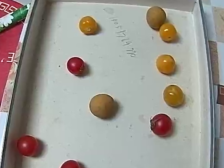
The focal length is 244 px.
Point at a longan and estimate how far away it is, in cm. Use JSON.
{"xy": [103, 106], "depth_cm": 24.9}
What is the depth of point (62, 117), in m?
0.271
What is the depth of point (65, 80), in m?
0.283
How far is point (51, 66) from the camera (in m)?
0.289
